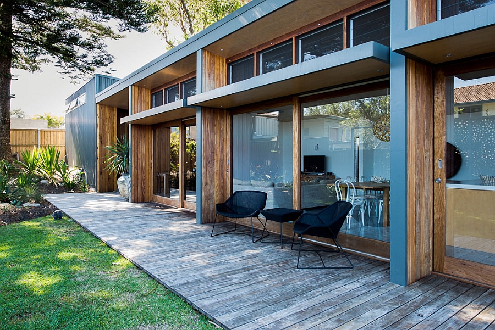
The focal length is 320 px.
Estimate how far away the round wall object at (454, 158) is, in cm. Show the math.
Edge pixels: (449, 142), (449, 179)
Physical size ≈ 37.1 cm
Size in the image = 179 - 142 = 37 px
Depth = focal length × physical size / size in the image = 320 × 37.1 / 37 = 320.9 cm
